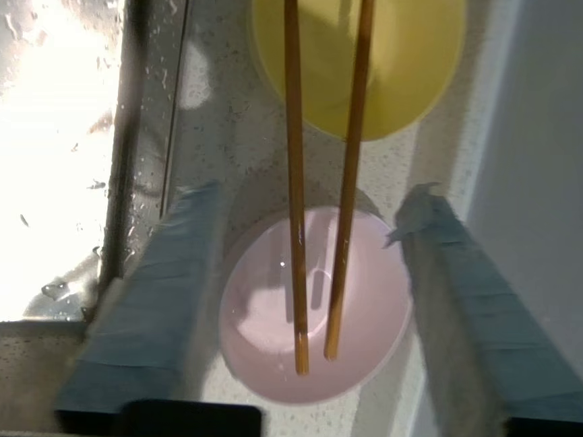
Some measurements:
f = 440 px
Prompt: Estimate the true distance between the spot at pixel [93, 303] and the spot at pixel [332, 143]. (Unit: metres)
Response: roughly 0.30 m

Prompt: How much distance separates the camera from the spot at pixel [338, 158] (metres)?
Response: roughly 0.29 m

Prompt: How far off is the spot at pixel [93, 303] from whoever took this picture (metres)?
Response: roughly 0.43 m

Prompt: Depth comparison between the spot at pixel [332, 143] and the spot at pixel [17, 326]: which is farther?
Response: the spot at pixel [17, 326]

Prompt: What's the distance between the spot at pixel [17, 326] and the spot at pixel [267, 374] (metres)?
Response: roughly 0.27 m

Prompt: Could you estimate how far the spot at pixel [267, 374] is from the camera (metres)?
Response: roughly 0.28 m

